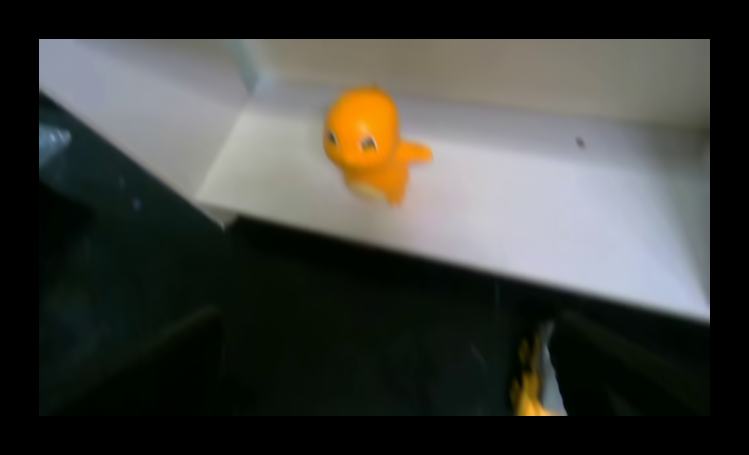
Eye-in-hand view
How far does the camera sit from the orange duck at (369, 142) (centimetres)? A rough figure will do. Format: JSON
{"answer_cm": 25}
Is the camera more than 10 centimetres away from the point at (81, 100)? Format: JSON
{"answer": true}
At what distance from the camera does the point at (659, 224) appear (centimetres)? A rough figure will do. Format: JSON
{"answer_cm": 31}
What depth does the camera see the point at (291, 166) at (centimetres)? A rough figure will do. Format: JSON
{"answer_cm": 39}
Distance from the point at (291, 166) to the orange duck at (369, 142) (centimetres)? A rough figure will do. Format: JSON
{"answer_cm": 17}
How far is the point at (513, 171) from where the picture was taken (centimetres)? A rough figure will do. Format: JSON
{"answer_cm": 35}
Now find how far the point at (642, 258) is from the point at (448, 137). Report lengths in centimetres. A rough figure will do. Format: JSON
{"answer_cm": 22}
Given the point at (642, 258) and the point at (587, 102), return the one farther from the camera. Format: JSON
{"answer": "point at (587, 102)"}
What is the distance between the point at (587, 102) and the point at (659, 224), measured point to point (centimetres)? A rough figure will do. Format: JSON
{"answer_cm": 14}
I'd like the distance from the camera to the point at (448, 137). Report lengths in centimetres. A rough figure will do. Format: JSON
{"answer_cm": 38}
